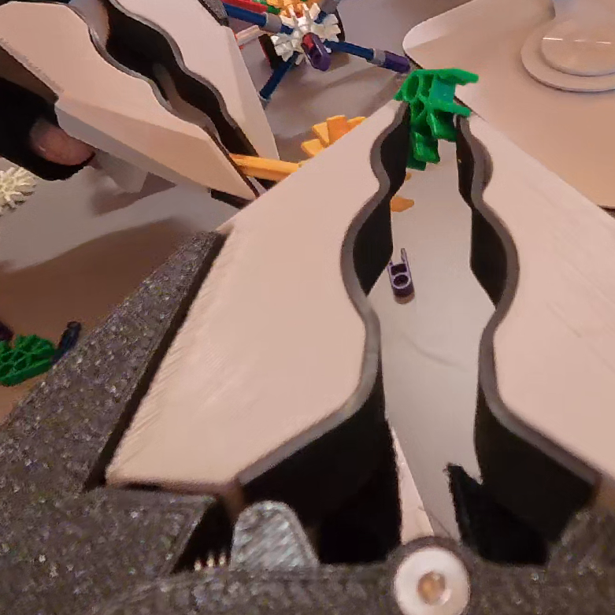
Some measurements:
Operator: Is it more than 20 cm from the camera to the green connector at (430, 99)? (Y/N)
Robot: N
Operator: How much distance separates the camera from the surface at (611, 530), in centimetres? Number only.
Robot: 5.9
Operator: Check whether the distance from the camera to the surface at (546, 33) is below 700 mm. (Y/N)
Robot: Y
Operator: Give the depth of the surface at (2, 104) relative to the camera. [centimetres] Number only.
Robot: 21.9
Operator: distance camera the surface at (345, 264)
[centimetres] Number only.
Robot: 9.1
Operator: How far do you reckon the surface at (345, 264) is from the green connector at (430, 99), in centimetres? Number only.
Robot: 6.0
